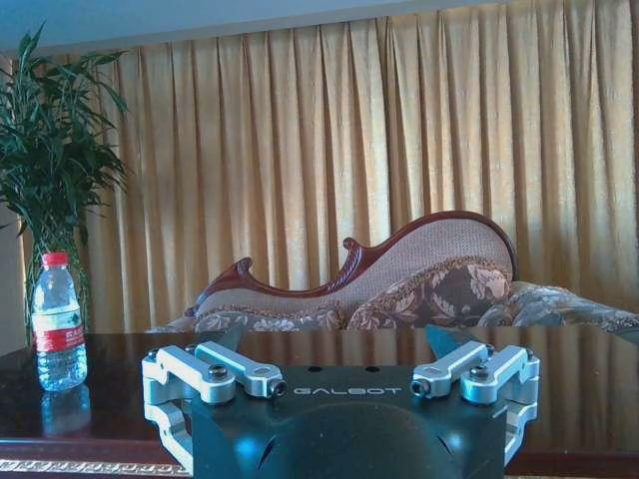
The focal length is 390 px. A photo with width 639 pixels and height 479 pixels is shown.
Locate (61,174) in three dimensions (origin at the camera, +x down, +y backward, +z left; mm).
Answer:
(-349, -1975, 1293)

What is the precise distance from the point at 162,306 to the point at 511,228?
7.828 ft

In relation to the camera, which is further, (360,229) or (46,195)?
(360,229)

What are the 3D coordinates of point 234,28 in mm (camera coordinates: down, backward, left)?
(-1374, -2489, 518)

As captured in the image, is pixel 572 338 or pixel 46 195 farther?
pixel 46 195

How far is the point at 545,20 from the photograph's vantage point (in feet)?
7.846

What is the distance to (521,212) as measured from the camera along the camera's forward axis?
8.008ft

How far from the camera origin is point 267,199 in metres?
2.619

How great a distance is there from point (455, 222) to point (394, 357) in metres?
1.420

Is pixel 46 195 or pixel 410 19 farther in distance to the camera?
pixel 410 19

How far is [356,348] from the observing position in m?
0.716

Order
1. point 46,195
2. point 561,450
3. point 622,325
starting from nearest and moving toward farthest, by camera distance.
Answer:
point 561,450, point 622,325, point 46,195

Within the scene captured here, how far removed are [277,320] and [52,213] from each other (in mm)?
1328

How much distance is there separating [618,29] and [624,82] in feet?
1.057

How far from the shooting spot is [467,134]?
97.37 inches

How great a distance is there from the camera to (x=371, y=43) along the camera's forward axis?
2475 mm

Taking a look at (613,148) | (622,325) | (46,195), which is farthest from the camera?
(613,148)

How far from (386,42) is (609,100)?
4.599ft

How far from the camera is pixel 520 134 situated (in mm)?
2428

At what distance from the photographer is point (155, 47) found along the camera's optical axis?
8.752 ft

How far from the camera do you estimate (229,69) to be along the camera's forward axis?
2.613 meters

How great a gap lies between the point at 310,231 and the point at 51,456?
217.0cm

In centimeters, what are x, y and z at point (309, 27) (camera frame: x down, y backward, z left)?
(-140.5, -253.5, 3.9)
